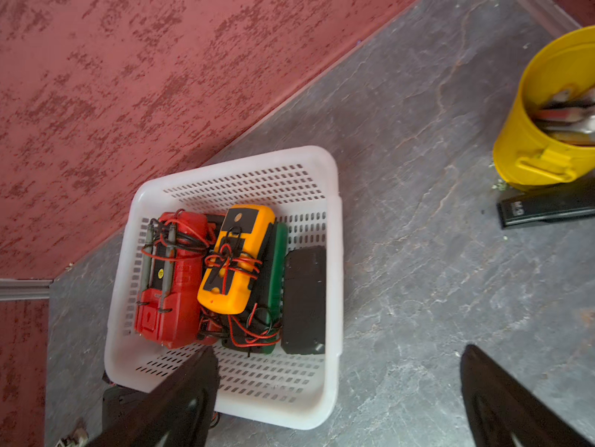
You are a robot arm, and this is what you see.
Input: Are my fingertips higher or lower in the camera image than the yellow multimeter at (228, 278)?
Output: lower
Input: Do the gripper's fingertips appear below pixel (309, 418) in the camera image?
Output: no
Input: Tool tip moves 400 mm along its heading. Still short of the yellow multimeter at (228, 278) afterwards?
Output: no
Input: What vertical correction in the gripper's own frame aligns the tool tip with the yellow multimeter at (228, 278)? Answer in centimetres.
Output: down: 11.7 cm
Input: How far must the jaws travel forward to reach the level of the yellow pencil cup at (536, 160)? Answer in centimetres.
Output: 15.9 cm
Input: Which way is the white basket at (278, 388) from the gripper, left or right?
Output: left
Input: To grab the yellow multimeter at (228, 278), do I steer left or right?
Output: left
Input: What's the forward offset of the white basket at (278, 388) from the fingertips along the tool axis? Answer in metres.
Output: 0.102 m
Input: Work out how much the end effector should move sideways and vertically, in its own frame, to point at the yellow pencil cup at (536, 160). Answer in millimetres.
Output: right: 177 mm and up: 31 mm
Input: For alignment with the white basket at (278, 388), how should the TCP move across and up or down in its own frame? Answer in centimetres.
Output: left: 6.2 cm and down: 18.4 cm
